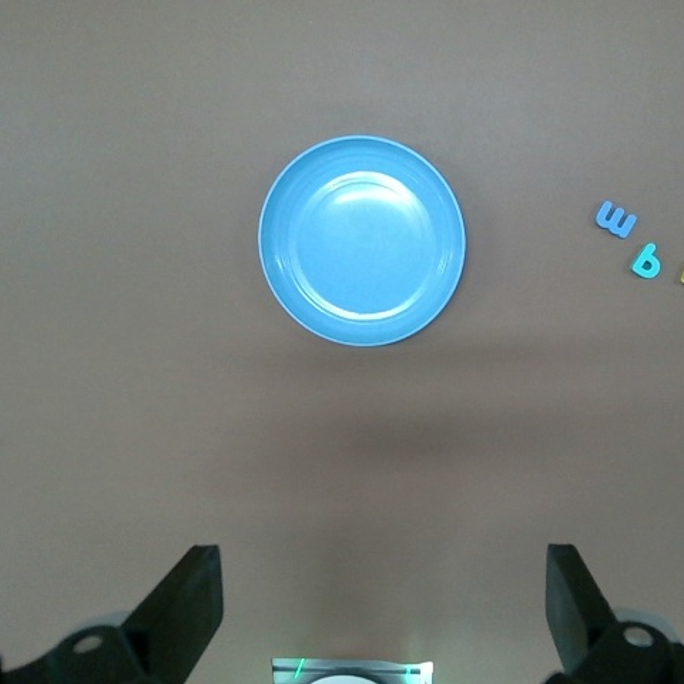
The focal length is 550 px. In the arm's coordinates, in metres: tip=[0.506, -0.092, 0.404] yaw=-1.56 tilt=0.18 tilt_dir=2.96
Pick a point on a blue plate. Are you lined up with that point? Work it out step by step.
Blue plate: at (361, 238)
Going straight down, the gripper lands at: (423, 306)
Gap right in the picture ≈ -0.060 m
Gap up in the picture ≈ 0.067 m
Picture right, in the arm's axes = (cos(yaw), sin(yaw)) = (cos(-1.56), sin(-1.56)) = (0.011, -1.000)
Picture up, in the arm's axes = (-sin(yaw), cos(yaw)) = (1.000, 0.011)
Move = gap right × picture right + gap up × picture up = -0.060 × (0.011, -1.000) + 0.067 × (1.000, 0.011) = (0.066, 0.061) m
New position = tip + move = (0.506, -0.092) + (0.066, 0.061) = (0.572, -0.031) m
Distance to move = √(0.066² + 0.061²) = 0.090 m
Lined up (within 0.02 m)? 0.090 ≥ 0.02, so no
